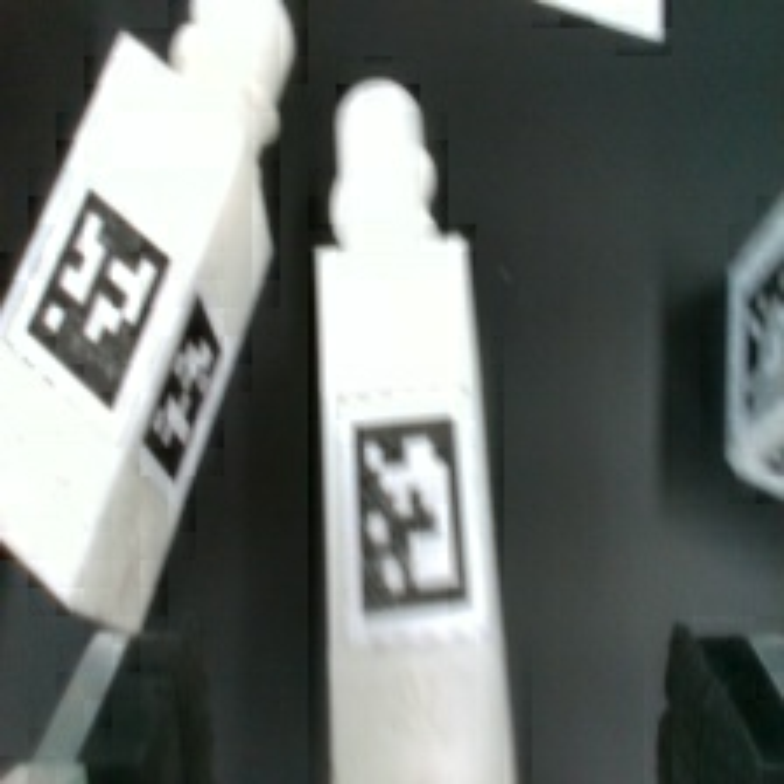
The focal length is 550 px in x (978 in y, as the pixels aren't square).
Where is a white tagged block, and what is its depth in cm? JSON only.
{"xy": [418, 659], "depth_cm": 9.5}
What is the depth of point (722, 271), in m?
0.149
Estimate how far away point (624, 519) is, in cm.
13.4
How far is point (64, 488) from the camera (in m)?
0.099
